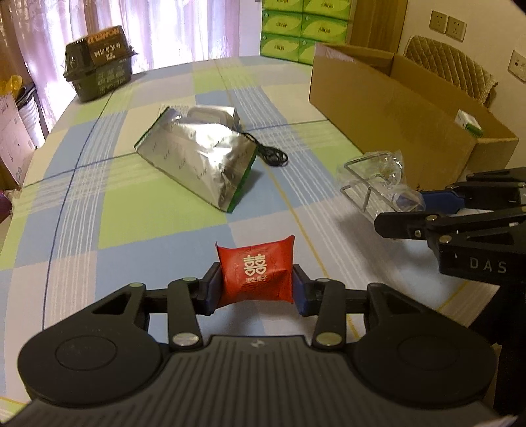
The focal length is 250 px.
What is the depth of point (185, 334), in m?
0.062
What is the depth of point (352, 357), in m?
0.051
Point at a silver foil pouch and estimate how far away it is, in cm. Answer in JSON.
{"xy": [210, 159], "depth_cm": 25.8}
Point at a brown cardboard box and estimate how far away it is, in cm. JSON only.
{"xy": [393, 105], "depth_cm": 24.8}
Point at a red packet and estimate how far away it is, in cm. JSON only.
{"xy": [258, 272], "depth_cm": 14.1}
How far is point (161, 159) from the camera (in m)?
0.290
